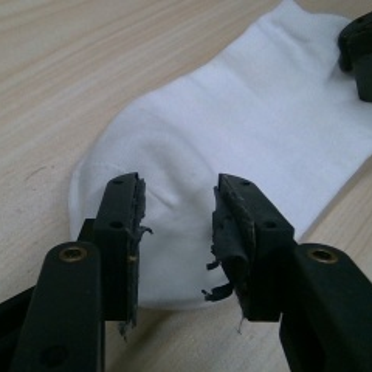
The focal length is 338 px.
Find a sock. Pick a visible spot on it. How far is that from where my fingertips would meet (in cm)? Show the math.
Where the fingertips would meet: at (179, 208), depth ~ 11.4 cm
Sock: at (254, 117), depth ~ 15.2 cm
Forward = object depth - fingertip depth = 15.2 - 11.4 = 3.8 cm
Right of the fingertips ~ 3.8 cm
Down from the fingertips ~ -3.9 cm
Straight-line distance = sqrt(forward**2 + right**2 + down**2) = sqrt(3.8**2 + 3.8**2 + (-3.9)**2) = 6.6 cm
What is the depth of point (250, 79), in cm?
16.4
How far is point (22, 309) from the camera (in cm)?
6.3
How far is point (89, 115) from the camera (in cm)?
14.1
